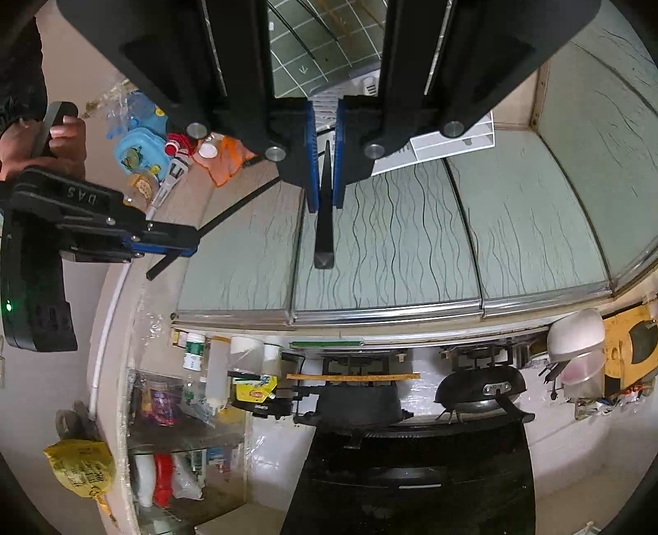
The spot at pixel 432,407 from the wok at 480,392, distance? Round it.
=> about 17in
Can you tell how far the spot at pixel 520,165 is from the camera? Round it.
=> about 23in
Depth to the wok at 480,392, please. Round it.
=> about 21in
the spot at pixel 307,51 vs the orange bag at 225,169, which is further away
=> the orange bag at 225,169
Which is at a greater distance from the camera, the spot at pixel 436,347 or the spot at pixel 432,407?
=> the spot at pixel 432,407
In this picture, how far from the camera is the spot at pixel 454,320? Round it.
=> about 19in
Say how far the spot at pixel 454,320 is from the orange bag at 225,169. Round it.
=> about 33in
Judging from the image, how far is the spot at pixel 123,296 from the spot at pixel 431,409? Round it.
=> about 48in
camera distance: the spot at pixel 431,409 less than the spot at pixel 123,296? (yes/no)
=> no
